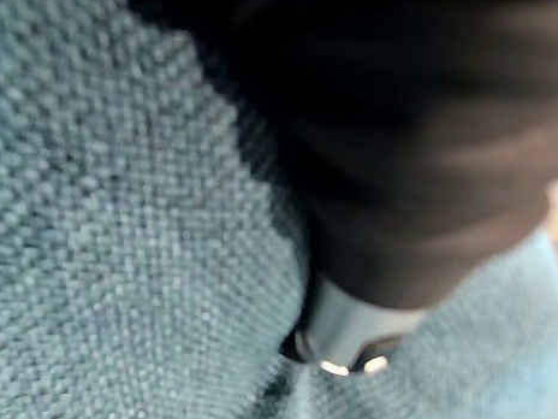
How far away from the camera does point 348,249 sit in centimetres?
7.6

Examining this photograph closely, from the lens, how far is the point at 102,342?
0.070 meters

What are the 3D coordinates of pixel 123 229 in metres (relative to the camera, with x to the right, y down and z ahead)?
(-0.029, 0.004, 0.068)

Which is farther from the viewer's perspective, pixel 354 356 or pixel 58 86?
pixel 354 356

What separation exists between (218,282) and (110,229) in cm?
2.4

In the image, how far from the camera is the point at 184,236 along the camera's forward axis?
0.238 ft

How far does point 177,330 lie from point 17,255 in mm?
32

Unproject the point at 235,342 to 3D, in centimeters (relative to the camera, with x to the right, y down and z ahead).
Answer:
(-1.0, 2.9, 8.0)

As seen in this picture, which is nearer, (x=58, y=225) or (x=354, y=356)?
(x=58, y=225)

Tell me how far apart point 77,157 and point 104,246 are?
0.016 m

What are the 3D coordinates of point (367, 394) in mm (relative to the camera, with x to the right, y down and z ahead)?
(22, 47, 94)

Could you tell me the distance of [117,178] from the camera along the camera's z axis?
0.219ft

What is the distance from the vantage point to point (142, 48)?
65 millimetres

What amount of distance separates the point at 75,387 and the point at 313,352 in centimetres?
5.2

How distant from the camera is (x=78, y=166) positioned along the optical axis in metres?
0.064

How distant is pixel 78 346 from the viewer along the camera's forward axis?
68 millimetres

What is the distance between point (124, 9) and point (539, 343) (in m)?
0.137

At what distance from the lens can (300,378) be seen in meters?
0.090

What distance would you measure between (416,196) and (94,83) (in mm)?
57

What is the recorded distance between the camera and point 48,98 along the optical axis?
0.061m
